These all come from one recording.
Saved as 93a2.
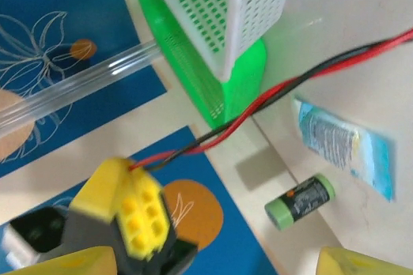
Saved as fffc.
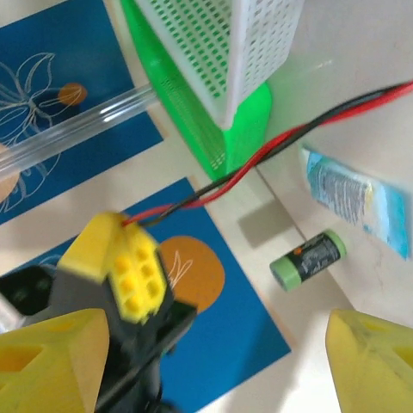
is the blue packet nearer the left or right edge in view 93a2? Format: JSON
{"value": "right"}
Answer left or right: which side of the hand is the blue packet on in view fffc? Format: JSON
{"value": "right"}
